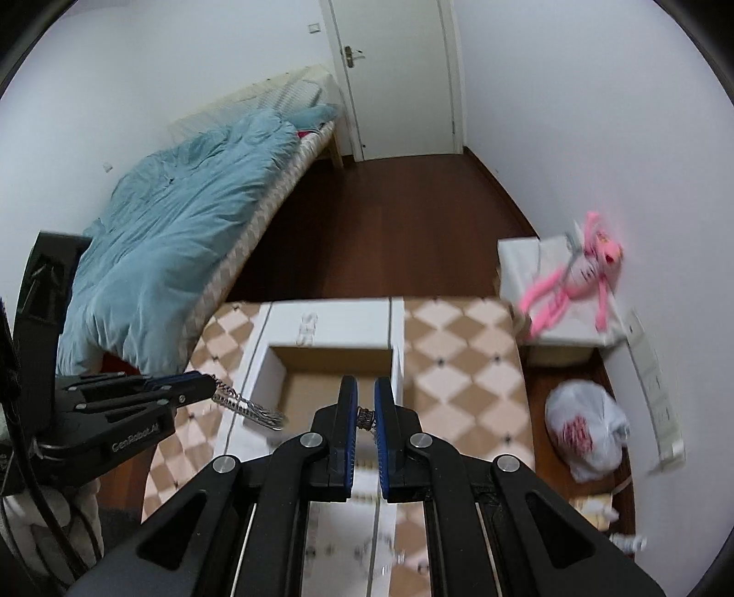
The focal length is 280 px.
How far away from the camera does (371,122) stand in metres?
1.921

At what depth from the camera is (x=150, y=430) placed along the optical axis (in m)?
0.099

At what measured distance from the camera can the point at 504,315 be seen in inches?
16.74

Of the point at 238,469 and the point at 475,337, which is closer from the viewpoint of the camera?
the point at 238,469

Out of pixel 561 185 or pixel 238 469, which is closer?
pixel 238 469

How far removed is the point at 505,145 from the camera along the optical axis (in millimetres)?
1226

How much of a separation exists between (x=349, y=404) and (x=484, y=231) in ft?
4.673

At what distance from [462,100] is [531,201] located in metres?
1.306

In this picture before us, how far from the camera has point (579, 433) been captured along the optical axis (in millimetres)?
480

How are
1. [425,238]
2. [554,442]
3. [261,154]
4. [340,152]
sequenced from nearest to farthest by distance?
[554,442]
[261,154]
[425,238]
[340,152]

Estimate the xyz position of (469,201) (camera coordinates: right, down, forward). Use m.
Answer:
(0.621, -0.659, 1.517)

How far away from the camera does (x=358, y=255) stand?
1.314 m

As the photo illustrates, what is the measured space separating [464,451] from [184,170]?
2.009 metres

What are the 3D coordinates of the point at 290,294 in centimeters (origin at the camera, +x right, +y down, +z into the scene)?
(-32.6, -7.9, 121.2)

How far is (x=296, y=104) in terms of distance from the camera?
164.4 cm

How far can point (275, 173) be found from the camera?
0.963 metres

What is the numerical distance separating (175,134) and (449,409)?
2905 mm
